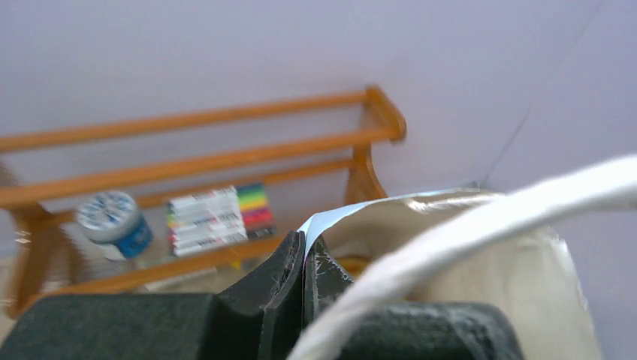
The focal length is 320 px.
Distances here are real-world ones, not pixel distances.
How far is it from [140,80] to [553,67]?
26.15 inches

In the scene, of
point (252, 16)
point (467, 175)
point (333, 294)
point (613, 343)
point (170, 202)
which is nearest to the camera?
point (333, 294)

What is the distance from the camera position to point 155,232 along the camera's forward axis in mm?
446

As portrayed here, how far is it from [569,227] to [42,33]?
0.83 meters

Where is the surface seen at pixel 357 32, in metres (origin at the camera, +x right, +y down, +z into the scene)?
(0.045, -0.200, 0.427)

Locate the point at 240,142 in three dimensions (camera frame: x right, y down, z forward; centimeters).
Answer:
(-12.6, -6.3, 49.5)

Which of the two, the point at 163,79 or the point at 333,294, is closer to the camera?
the point at 333,294

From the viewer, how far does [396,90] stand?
516 mm

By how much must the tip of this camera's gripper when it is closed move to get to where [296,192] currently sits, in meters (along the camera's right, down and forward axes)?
(-0.042, -0.007, 0.457)

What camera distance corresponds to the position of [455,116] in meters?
0.60

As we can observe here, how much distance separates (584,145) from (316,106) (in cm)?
46.9

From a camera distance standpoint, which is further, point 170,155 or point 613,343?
point 613,343

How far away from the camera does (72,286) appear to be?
1.244 ft

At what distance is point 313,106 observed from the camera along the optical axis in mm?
451

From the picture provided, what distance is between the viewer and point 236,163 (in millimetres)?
365

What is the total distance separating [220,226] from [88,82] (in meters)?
0.24

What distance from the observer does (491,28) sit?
479 mm

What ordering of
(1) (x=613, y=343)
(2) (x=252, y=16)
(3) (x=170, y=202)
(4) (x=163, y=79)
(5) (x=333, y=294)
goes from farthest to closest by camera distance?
1. (1) (x=613, y=343)
2. (3) (x=170, y=202)
3. (4) (x=163, y=79)
4. (2) (x=252, y=16)
5. (5) (x=333, y=294)

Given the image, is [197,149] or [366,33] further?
[197,149]

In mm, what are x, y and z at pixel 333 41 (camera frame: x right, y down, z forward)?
(15, -188, 428)

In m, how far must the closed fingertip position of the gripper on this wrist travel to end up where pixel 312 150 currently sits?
0.25

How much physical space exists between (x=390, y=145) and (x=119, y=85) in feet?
1.44

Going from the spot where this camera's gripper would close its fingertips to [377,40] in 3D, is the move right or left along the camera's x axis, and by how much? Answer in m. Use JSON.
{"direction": "right", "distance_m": 0.082}

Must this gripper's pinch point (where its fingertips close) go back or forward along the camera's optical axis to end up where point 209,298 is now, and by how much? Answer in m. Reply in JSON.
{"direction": "back", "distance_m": 0.115}

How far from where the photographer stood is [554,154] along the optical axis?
0.60 m

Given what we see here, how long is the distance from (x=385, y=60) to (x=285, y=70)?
0.15m

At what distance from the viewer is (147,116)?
438mm
